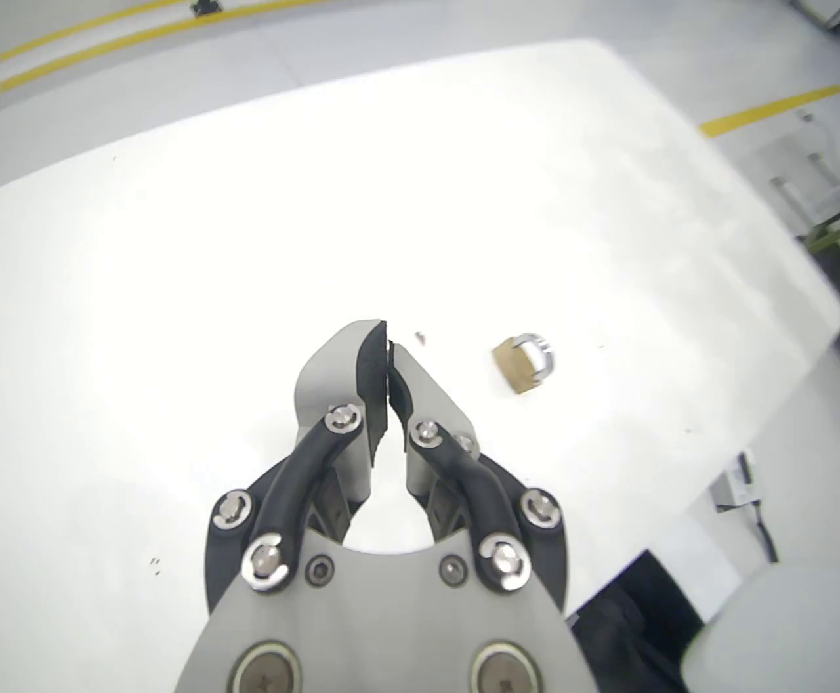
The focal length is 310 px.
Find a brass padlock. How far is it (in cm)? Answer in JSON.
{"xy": [523, 376], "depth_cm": 25.2}
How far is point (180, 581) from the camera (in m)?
0.205
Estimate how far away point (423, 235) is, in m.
0.318
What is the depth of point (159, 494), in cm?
22.0
